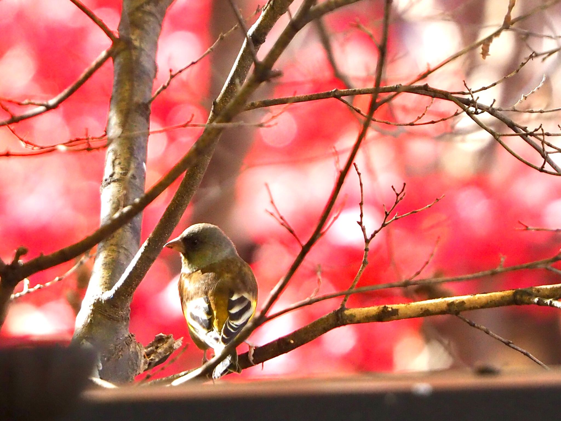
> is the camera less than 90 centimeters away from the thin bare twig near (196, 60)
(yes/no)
Yes.
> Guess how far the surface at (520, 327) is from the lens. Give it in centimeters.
The camera is 96 centimeters from the surface at (520, 327).
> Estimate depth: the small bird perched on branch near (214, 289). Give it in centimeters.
77 centimeters from the camera.
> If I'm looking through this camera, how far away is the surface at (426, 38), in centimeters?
103 centimeters, roughly.
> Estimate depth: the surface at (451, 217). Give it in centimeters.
It's roughly 89 centimeters from the lens.
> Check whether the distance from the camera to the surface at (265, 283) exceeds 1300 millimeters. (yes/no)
No.
